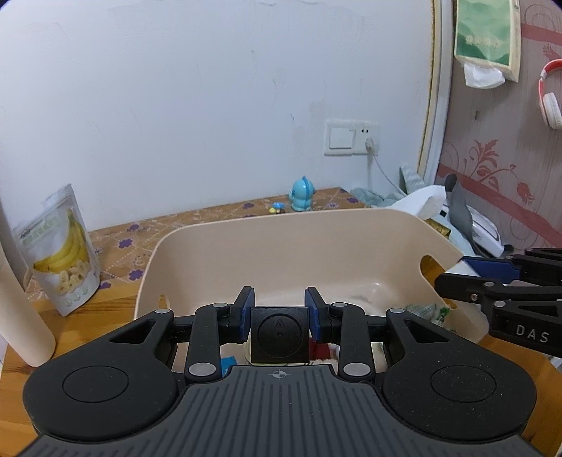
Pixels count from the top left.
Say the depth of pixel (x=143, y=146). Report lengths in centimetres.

~43.7 cm

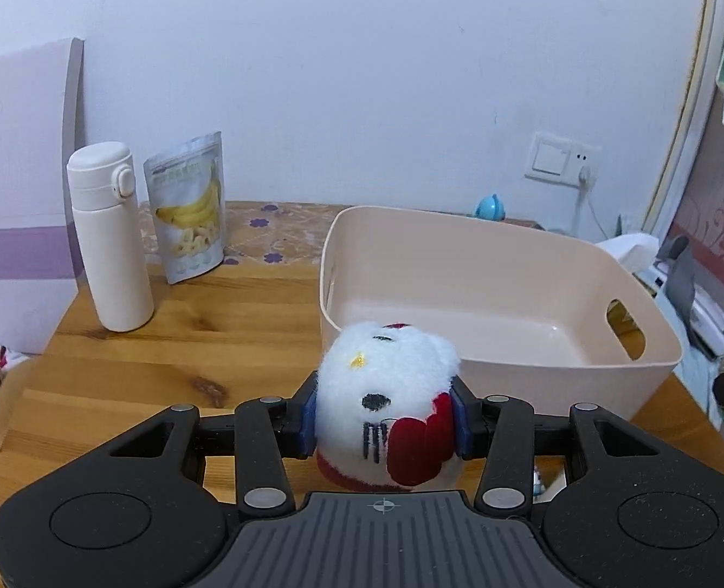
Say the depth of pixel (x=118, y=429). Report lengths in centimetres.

~27.4 cm

